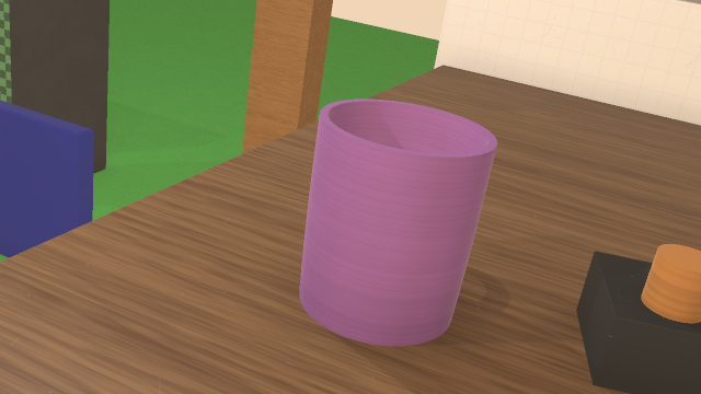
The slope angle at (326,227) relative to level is 89°.
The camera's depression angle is 22°.
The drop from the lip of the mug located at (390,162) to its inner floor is 3.7 inches.
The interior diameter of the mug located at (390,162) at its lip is 3.1 inches.
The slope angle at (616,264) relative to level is 0°.
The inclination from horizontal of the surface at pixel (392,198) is 90°.
